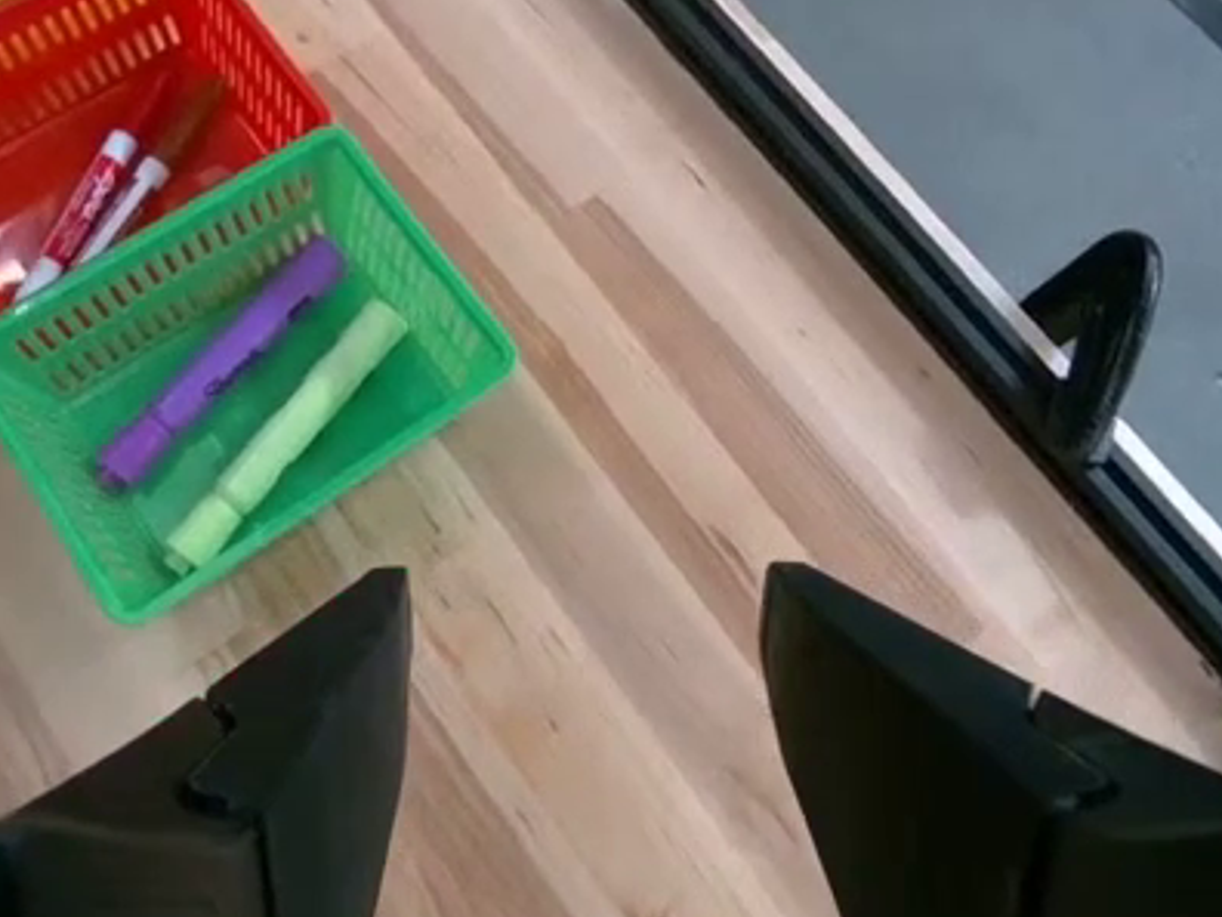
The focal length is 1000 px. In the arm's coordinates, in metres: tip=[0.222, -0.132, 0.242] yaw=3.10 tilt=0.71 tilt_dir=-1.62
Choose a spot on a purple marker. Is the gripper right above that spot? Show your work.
Purple marker: at (310, 273)
Spot straight below the gripper: (527, 737)
Gap right in the picture: about -0.082 m
Gap up in the picture: about 0.166 m
Picture right, in the arm's axes = (cos(yaw), sin(yaw)) = (cos(3.10), sin(3.10)) = (-0.999, 0.042)
Picture up, in the arm's axes = (-sin(yaw), cos(yaw)) = (-0.042, -0.999)
Move = gap right * picture right + gap up * picture up = -0.082 * (-0.999, 0.042) + 0.166 * (-0.042, -0.999) = (0.075, -0.169) m
Goal = tip + move = (0.222, -0.132) + (0.075, -0.169) = (0.297, -0.301) m
Length of the move = sqrt(0.075^2 + (-0.169)^2) = 0.185 m
Lined up (within 0.02 m)? 0.185 >= 0.02, so no
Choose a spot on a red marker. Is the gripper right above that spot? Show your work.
Red marker: at (103, 174)
Spot straight below the gripper: (527, 737)
Gap right in the picture: about -0.167 m
Gap up in the picture: about 0.208 m
Picture right, in the arm's axes = (cos(yaw), sin(yaw)) = (cos(3.10), sin(3.10)) = (-0.999, 0.042)
Picture up, in the arm's axes = (-sin(yaw), cos(yaw)) = (-0.042, -0.999)
Move = gap right * picture right + gap up * picture up = -0.167 * (-0.999, 0.042) + 0.208 * (-0.042, -0.999) = (0.158, -0.215) m
Goal = tip + move = (0.222, -0.132) + (0.158, -0.215) = (0.380, -0.347) m
Length of the move = sqrt(0.158^2 + (-0.215)^2) = 0.267 m
Lined up (within 0.02 m)? 0.267 >= 0.02, so no
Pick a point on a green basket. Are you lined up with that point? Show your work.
Green basket: at (63, 368)
Spot straight below the gripper: (527, 737)
Gap right in the picture: about -0.166 m
Gap up in the picture: about 0.122 m
Picture right, in the arm's axes = (cos(yaw), sin(yaw)) = (cos(3.10), sin(3.10)) = (-0.999, 0.042)
Picture up, in the arm's axes = (-sin(yaw), cos(yaw)) = (-0.042, -0.999)
Move = gap right * picture right + gap up * picture up = -0.166 * (-0.999, 0.042) + 0.122 * (-0.042, -0.999) = (0.161, -0.129) m
Goal = tip + move = (0.222, -0.132) + (0.161, -0.129) = (0.383, -0.261) m
Length of the move = sqrt(0.161^2 + (-0.129)^2) = 0.206 m
Lined up (within 0.02 m)? 0.206 >= 0.02, so no
